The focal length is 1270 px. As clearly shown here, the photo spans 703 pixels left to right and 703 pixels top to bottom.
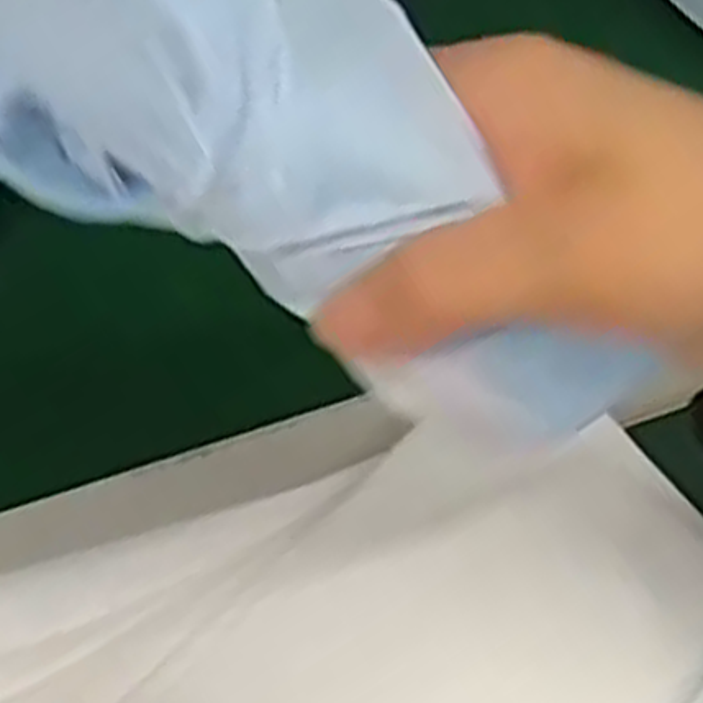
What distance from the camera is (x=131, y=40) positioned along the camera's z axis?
22.4 cm

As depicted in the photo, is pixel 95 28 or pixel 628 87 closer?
pixel 95 28

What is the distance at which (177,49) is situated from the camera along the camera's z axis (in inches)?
8.94

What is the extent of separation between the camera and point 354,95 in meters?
0.24

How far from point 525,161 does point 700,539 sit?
0.20m

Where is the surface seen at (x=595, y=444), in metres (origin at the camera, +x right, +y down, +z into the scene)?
(0.080, 0.030, 0.415)

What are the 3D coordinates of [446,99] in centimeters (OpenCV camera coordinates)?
(1.9, -5.0, 25.2)

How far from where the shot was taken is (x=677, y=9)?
0.52 metres

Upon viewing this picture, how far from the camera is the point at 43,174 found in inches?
9.82

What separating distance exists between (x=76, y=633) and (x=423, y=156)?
0.707 ft

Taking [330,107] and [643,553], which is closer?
[330,107]

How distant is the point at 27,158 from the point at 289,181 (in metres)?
0.05

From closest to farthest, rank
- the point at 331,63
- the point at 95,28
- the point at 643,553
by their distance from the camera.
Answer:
1. the point at 95,28
2. the point at 331,63
3. the point at 643,553

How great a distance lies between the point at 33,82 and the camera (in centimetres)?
22.6

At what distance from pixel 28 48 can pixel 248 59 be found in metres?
0.04

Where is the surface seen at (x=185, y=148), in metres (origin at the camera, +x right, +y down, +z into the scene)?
(-0.031, -0.038, 0.236)

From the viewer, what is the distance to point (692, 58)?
20.26 inches

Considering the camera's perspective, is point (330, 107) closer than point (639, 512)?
Yes

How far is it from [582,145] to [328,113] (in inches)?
1.93

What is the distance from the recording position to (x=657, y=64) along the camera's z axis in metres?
0.52

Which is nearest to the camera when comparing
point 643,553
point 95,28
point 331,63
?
point 95,28

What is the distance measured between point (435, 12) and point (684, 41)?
10.3 cm

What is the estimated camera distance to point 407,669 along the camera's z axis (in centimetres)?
40.1
